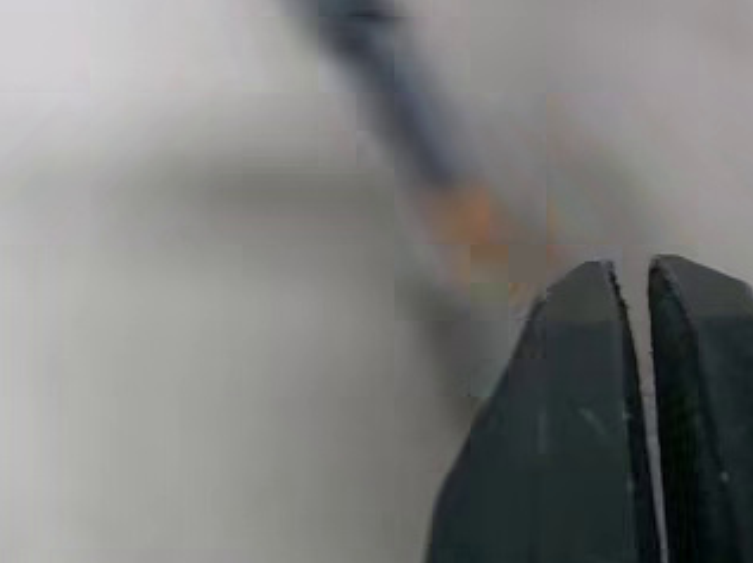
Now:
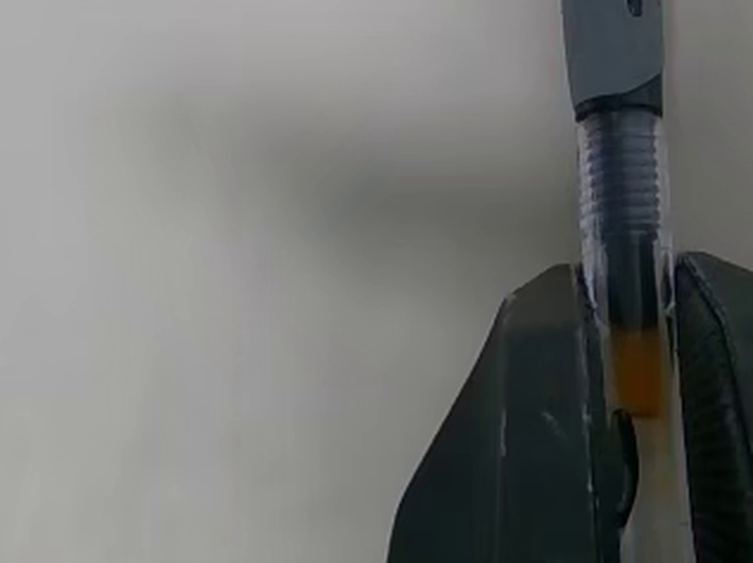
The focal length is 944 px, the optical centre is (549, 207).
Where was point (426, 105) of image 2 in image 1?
[156, 177]
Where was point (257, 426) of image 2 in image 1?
[100, 504]
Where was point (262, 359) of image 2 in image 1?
[86, 446]
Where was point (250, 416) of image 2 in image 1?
[91, 498]
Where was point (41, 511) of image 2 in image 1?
out of view
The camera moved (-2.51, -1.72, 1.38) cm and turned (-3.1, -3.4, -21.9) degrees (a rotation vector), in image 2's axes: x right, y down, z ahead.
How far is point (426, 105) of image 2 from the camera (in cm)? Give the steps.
In image 1: (156, 177)
Lens distortion: small
Corrected for the turn = (156, 177) rotated by (3.1, 3.4, 21.9) degrees = (265, -4)
Shift in x = 265 - 426 = -161 px
Pixels from centre = 265 - 549 = -284 px
Depth = (focal length · move right - pixels from centre · move ahead) / shift = (944 · (-2.51) - (-284) · 1.38) / (-161) = (-2369.44 - (-391.92)) / (-161) = -1977.52 / (-161) = 12.3 cm
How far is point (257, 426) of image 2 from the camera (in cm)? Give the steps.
In image 1: (100, 504)
Lens distortion: small
Corrected for the turn = (100, 504) rotated by (3.1, 3.4, 21.9) degrees = (105, 272)
Shift in y = 272 - 426 = -154 px
Pixels from centre = 272 - 207 = 65 px
Depth = (focal length · move down - pixels from centre · move ahead) / shift = (944 · (-1.72) - 65 · 1.38) / (-154) = (-1623.68 - 89.7) / (-154) = -1713.38 / (-154) = 11.1 cm
